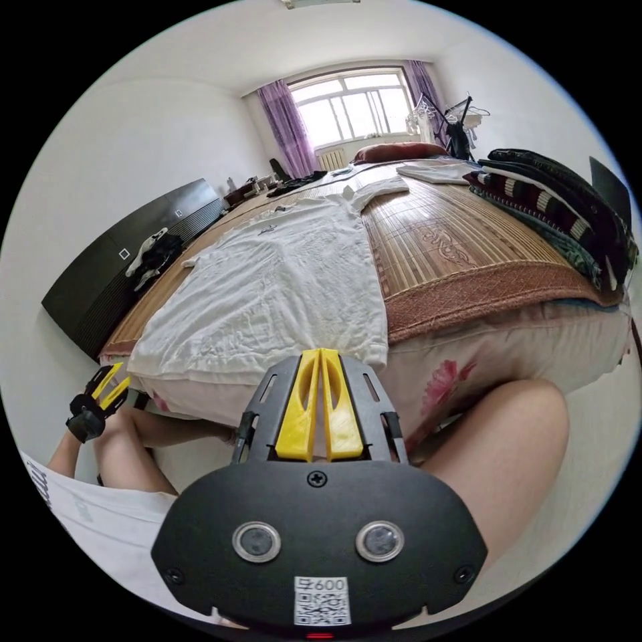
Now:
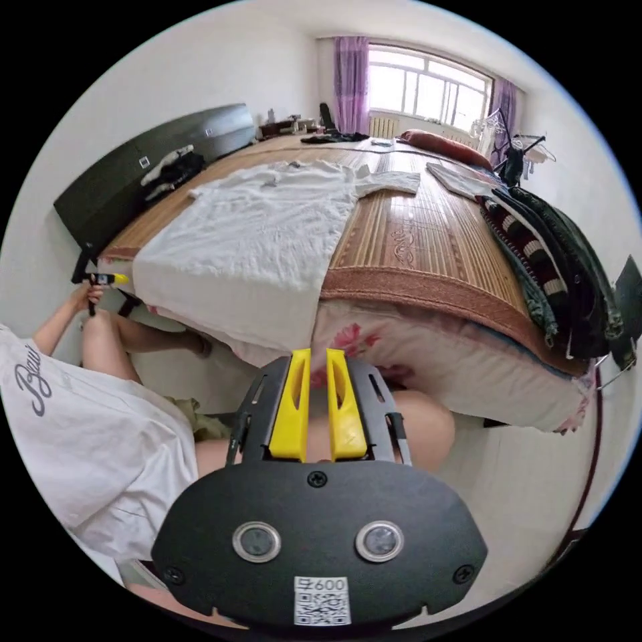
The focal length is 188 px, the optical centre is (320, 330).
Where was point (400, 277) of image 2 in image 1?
[472, 282]
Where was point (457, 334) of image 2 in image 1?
[544, 320]
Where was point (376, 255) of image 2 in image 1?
[424, 266]
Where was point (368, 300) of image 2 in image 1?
[455, 323]
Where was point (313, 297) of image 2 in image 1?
[380, 345]
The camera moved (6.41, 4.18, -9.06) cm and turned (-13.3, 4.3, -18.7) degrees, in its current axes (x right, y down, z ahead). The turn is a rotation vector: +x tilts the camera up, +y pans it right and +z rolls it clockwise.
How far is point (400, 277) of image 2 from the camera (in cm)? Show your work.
In image 1: (472, 282)
Lens distortion: too large to triangulate
Estimated depth ~ 27.8 cm
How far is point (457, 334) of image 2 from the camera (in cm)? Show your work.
In image 1: (544, 320)
Lens distortion: too large to triangulate
Estimated depth ~ 25.6 cm
